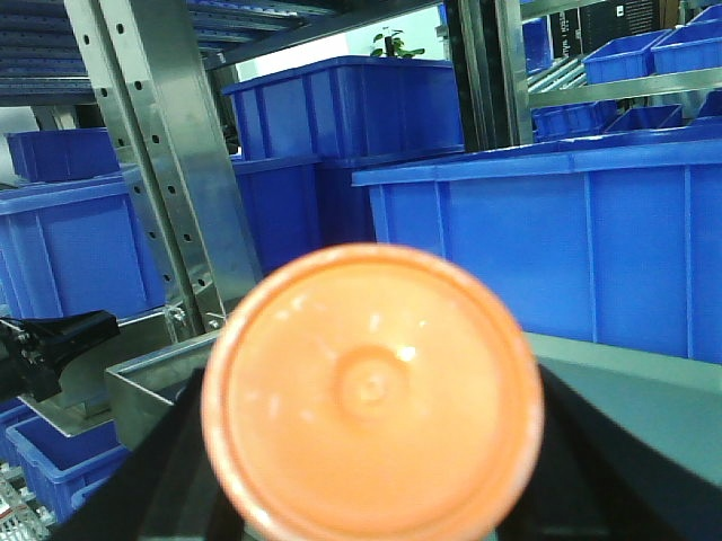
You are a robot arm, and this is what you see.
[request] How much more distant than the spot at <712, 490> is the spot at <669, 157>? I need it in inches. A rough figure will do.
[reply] Approx. 12 inches.
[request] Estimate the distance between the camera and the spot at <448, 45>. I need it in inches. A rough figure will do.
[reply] Approx. 36 inches.
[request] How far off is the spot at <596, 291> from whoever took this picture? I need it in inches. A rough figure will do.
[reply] Approx. 18 inches.
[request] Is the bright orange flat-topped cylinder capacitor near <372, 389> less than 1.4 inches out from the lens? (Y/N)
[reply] N.
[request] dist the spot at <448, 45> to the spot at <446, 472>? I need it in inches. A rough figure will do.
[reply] Approx. 36 inches.
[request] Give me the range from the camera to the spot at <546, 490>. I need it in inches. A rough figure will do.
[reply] Approx. 3 inches.
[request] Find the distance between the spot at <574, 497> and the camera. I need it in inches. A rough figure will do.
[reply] Approx. 3 inches.
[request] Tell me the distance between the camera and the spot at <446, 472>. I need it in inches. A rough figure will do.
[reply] Approx. 4 inches.
